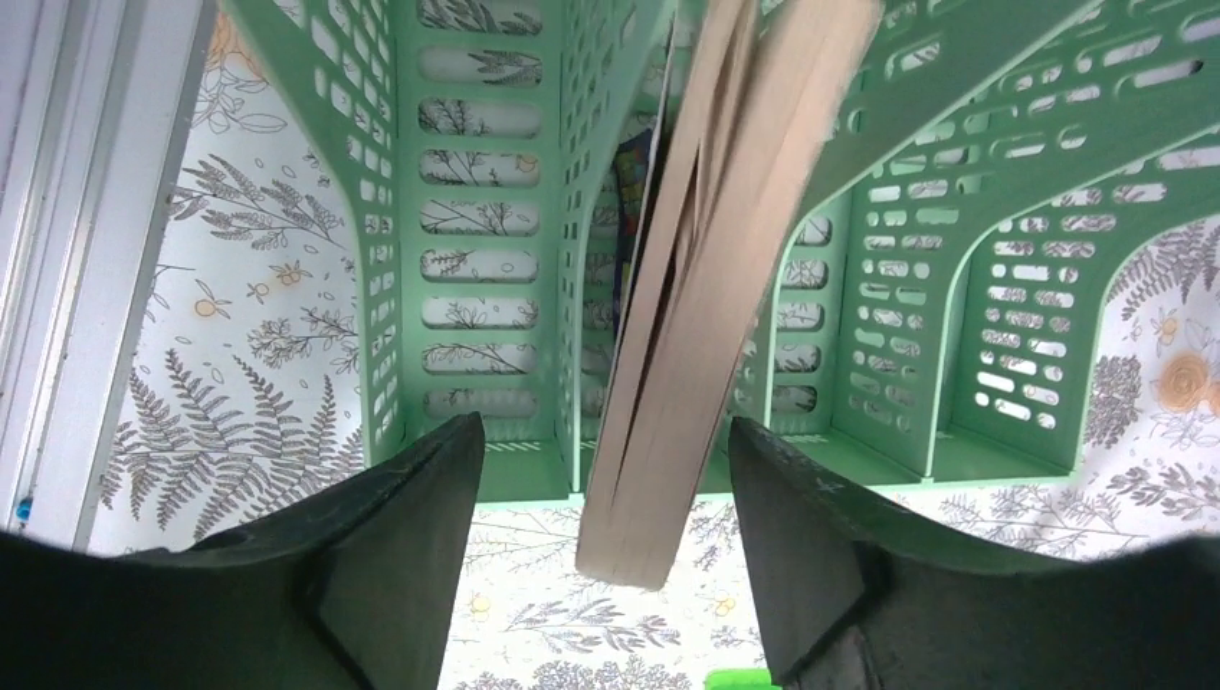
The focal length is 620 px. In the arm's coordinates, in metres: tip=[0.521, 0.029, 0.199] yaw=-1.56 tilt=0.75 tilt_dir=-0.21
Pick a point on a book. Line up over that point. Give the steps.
Book: at (768, 82)
Going straight down, the gripper lands at: (604, 429)
Error right in the picture: about 0.023 m
Error up in the picture: about 0.071 m
Picture right, in the arm's axes = (cos(yaw), sin(yaw)) = (cos(-1.56), sin(-1.56)) = (0.011, -1.000)
Picture up, in the arm's axes = (-sin(yaw), cos(yaw)) = (1.000, 0.011)
Move = error right * picture right + error up * picture up = 0.023 * (0.011, -1.000) + 0.071 * (1.000, 0.011) = (0.071, -0.022) m
Target = tip + move = (0.521, 0.029) + (0.071, -0.022) = (0.592, 0.007) m
Distance to move = sqrt(0.071^2 + (-0.022)^2) = 0.074 m
Lined up already (within 0.02 m)? 0.074 >= 0.02, so no
